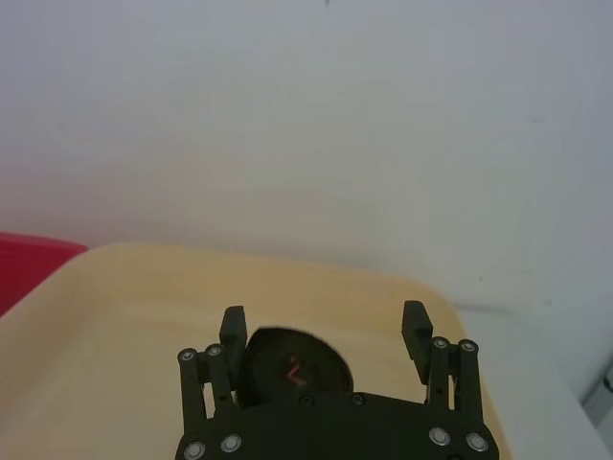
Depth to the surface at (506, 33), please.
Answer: 0.309 metres
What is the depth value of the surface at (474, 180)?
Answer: 0.380 metres
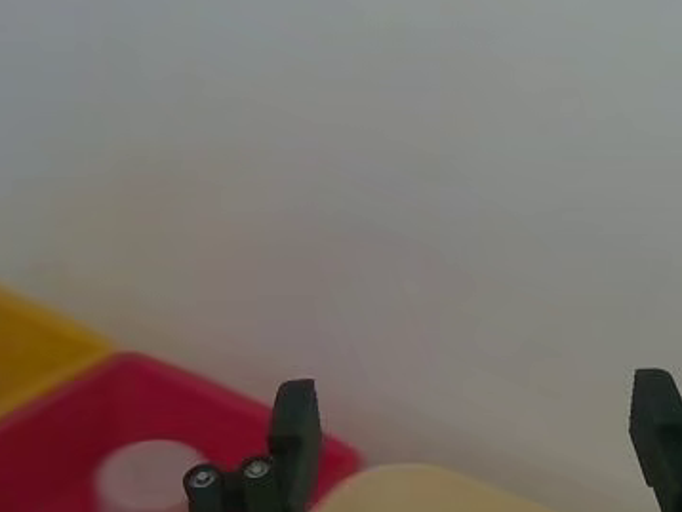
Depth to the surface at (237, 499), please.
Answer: 0.152 metres
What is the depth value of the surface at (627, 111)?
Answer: 0.371 metres
